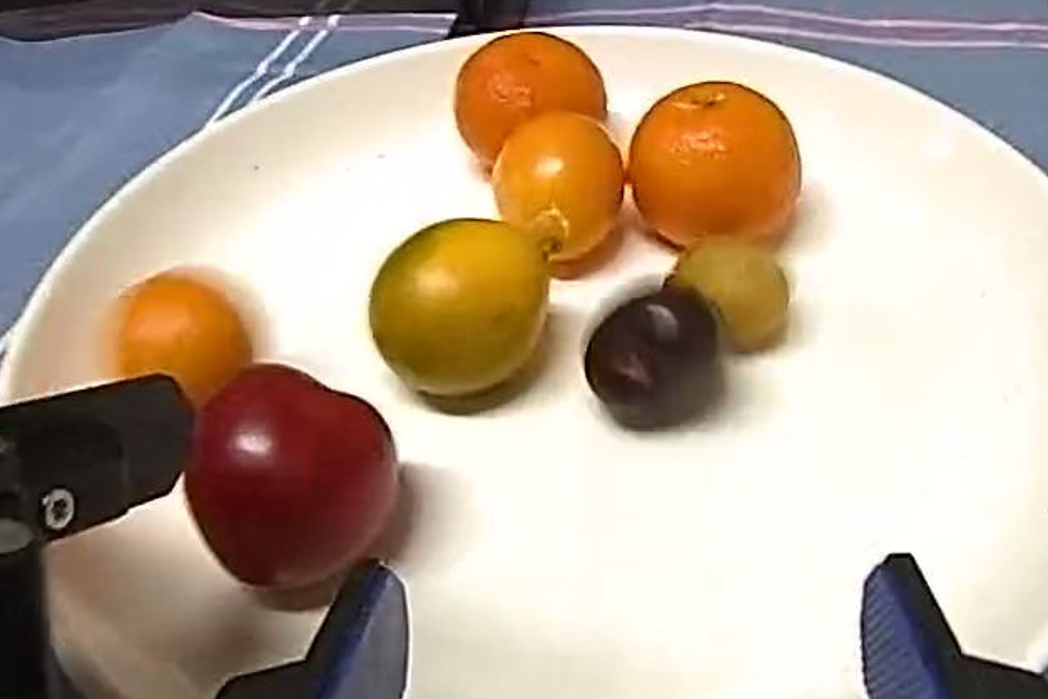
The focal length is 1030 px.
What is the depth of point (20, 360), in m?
0.202
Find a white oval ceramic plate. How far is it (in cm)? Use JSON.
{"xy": [630, 612], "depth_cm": 18.9}
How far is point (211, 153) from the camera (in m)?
0.273
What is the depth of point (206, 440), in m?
0.173
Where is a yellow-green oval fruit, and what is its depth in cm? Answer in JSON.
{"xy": [463, 295], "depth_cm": 21.5}
